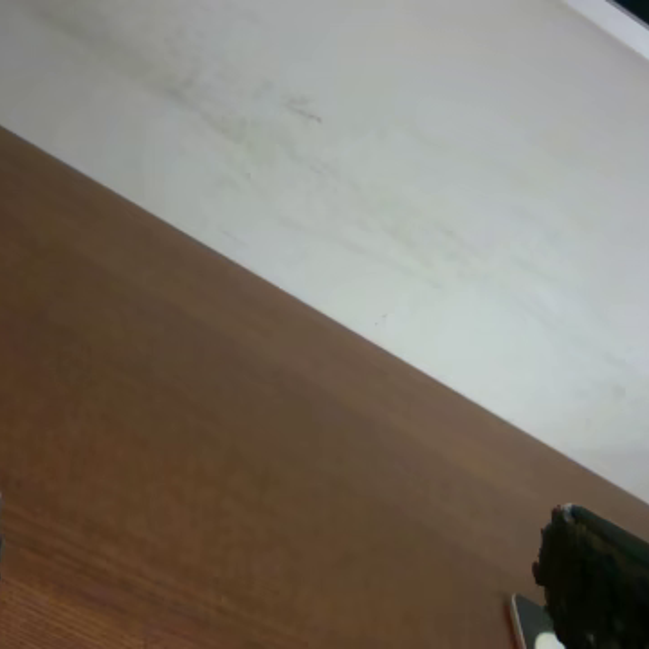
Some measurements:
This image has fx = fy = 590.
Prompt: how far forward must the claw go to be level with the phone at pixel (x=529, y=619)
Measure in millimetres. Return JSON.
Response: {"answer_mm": 201}

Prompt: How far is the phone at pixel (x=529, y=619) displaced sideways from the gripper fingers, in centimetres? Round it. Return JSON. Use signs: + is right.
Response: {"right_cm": 17}

